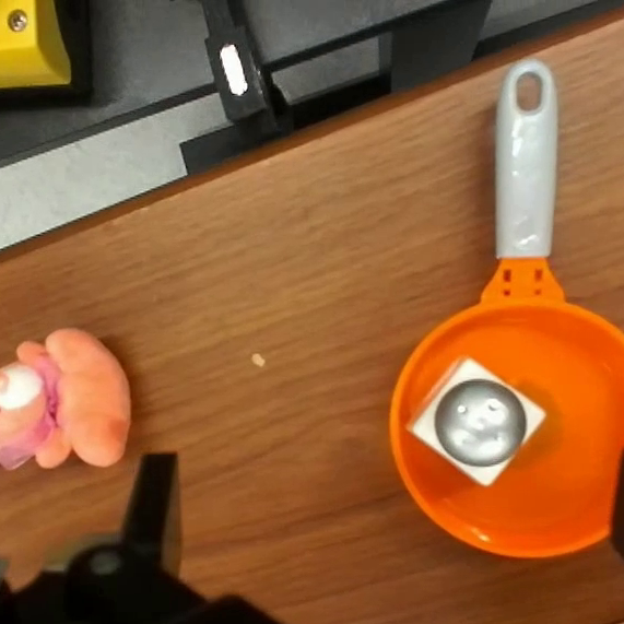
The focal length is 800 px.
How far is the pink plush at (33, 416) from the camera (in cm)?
30.7
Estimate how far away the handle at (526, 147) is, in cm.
25.5
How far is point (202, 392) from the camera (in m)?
0.322
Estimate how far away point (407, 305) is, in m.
0.304
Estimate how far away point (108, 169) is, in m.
1.064
